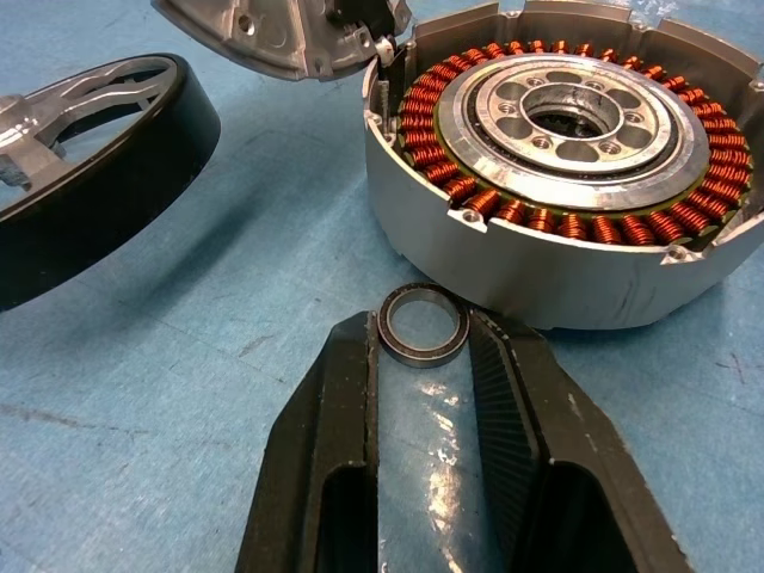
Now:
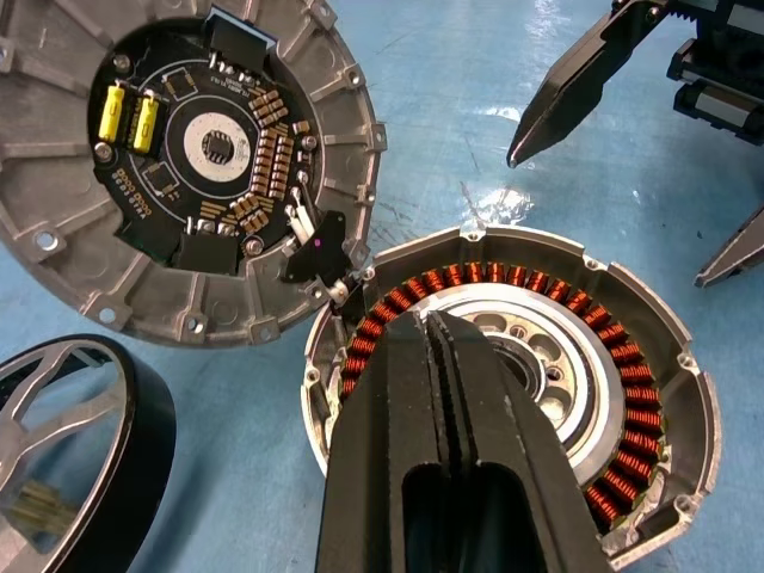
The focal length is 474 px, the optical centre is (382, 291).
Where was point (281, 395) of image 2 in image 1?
[326, 170]
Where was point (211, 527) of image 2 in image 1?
[237, 259]
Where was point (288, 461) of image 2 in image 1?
[325, 221]
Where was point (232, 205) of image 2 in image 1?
out of view
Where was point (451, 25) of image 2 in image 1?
out of view
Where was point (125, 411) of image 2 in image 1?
[173, 82]
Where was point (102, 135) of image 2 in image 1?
out of view
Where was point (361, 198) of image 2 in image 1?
out of view
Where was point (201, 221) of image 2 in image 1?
out of view
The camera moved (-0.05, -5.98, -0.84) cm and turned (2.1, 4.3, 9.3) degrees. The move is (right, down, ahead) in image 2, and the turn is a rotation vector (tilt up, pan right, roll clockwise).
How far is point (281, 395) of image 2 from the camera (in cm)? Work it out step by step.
Match in image 1: (326, 170)
Lens distortion: small
Without the rotation = (326, 170) rotated by (-2.1, -4.3, -9.3) degrees = (273, 200)
Parallax in y = 200 − 395 = -195 px
Pixels from centre = 200 − 291 = -91 px
Depth = (focal length × move down − pixels from centre × move ahead) ÷ parallax = (474 × (-5.98) − (-91) × (-0.84)) ÷ (-195) = (-2834.52 − 76.44) ÷ (-195) = -2910.96 ÷ (-195) = 14.9 cm
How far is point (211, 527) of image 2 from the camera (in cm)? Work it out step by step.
Match in image 1: (237, 259)
Lens distortion: small
Without the rotation = (237, 259) rotated by (-2.1, -4.3, -9.3) degrees = (195, 303)
Parallax in y = 303 − 527 = -224 px
Pixels from centre = 303 − 291 = 12 px
Depth = (focal length × move down − pixels from centre × move ahead) ÷ parallax = (474 × (-5.98) − 12 × (-0.84)) ÷ (-224) = (-2834.52 − (-10.08)) ÷ (-224) = -2824.44 ÷ (-224) = 12.6 cm
